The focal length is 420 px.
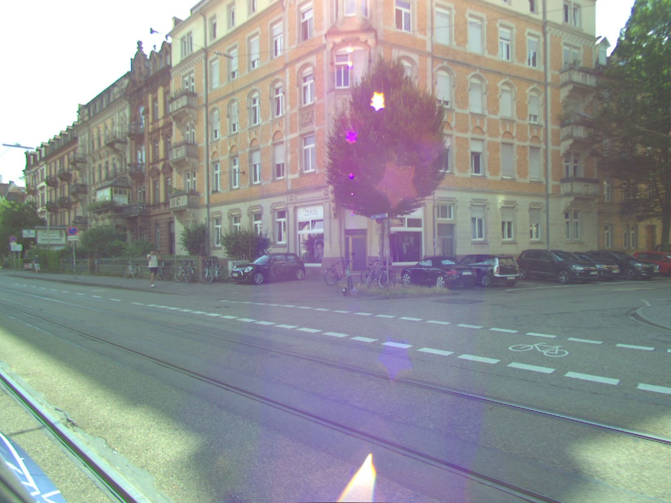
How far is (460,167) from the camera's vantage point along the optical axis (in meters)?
25.2

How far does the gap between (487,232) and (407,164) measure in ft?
40.7

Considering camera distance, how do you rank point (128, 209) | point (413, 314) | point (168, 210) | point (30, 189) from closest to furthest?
point (413, 314)
point (168, 210)
point (128, 209)
point (30, 189)

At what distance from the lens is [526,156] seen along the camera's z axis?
2752cm

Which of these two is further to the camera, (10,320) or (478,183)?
(478,183)

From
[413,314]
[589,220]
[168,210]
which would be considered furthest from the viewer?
[168,210]

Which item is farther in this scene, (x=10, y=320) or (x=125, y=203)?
(x=125, y=203)

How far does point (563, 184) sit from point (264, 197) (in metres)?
20.5

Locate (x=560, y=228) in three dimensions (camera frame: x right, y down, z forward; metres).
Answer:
(15.75, -1.57, 28.67)

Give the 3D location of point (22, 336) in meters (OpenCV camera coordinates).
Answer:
(-5.83, 1.55, 8.00)

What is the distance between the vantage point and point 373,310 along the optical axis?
1111 centimetres

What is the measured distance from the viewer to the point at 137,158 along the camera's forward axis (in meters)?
41.3

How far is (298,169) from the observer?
24791 mm

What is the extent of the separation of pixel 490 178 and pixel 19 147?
1204 inches

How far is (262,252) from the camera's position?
2375 cm

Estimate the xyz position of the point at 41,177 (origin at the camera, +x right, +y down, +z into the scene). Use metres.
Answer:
(-45.09, -11.02, 65.83)

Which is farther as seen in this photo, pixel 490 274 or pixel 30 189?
pixel 30 189

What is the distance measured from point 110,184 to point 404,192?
36380 mm

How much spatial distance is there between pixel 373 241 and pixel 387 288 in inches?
247

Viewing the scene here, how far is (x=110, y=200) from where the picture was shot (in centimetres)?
4073

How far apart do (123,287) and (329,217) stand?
11120 millimetres

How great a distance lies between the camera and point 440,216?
1043 inches

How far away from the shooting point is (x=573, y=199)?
2797 cm
